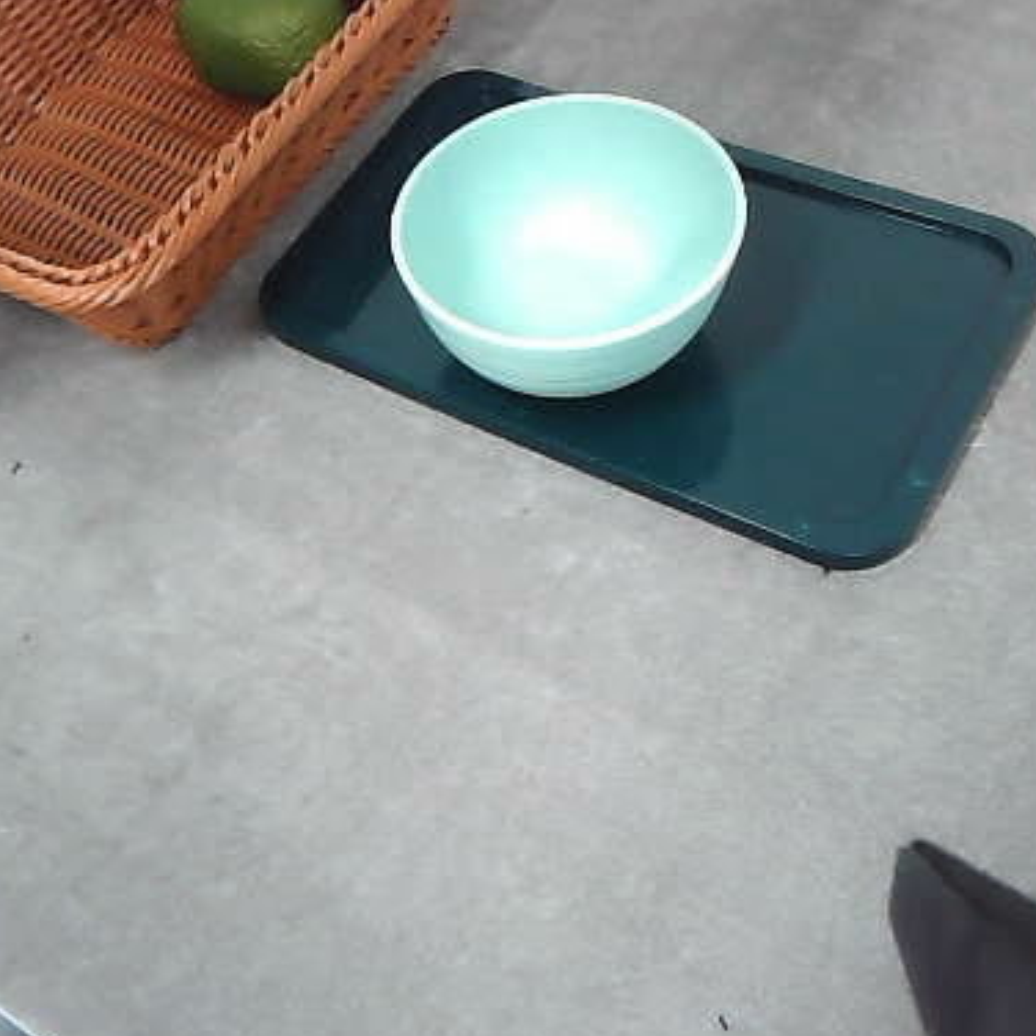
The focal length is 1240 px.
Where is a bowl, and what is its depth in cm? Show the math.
Location: (571, 238)
Edges: (433, 332), (718, 142)
Size in pixels = √((718 − 433)² + (332 − 142)²) = 343 px
Actual size ≈ 12.2 cm
Distance = focal length × actual size ÷ size in pixels = 1240 × 12.2 ÷ 343 = 44.1 cm
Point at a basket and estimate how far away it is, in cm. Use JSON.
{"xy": [59, 136], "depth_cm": 55.6}
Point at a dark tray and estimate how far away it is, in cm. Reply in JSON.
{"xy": [855, 373], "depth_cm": 44.2}
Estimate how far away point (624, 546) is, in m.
0.424
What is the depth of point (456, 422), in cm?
46.2
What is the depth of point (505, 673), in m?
0.404
